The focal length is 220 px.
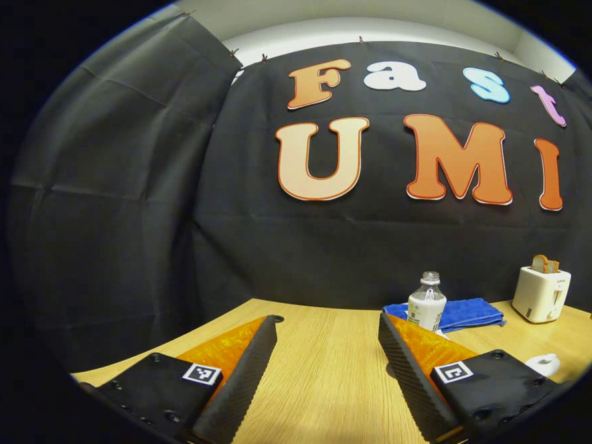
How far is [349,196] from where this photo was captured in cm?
66.3

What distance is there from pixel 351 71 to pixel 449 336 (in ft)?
3.842

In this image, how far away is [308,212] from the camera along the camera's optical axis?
70.8 cm

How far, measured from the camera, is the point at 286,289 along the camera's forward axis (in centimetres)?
72.4

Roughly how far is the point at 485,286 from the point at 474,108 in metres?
0.772

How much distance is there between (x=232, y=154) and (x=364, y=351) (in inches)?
35.65

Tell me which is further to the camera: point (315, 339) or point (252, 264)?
point (252, 264)

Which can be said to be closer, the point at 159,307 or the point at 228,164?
the point at 159,307

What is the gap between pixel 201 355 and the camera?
8.6 cm

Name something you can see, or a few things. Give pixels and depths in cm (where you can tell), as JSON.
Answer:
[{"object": "teacup", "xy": [544, 364]}, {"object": "folded blue towel", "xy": [465, 312], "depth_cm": 42.7}, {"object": "water bottle", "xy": [426, 302]}]

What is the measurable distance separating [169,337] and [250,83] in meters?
1.402

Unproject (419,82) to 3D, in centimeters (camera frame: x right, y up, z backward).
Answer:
(47.2, 66.3, -58.8)

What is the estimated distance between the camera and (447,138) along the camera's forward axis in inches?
20.91

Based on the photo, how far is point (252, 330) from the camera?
12.2cm

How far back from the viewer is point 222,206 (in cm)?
82.6

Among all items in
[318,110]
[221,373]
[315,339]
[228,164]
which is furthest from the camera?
[228,164]

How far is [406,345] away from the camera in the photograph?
8.8 cm

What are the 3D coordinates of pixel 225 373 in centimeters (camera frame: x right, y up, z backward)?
(-3.6, -7.7, -7.1)
